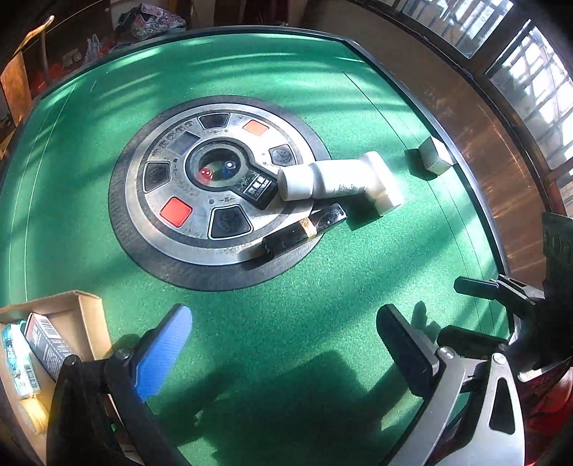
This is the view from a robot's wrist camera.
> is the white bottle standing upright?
No, it's lying on its side.
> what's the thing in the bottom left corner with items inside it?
It's an open cardboard box.
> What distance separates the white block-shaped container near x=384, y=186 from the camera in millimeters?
189
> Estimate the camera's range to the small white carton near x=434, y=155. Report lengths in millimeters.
243
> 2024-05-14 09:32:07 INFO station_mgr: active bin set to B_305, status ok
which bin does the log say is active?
The active bin is B_305.
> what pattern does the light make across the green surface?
It makes streaky bands of light and shadow.
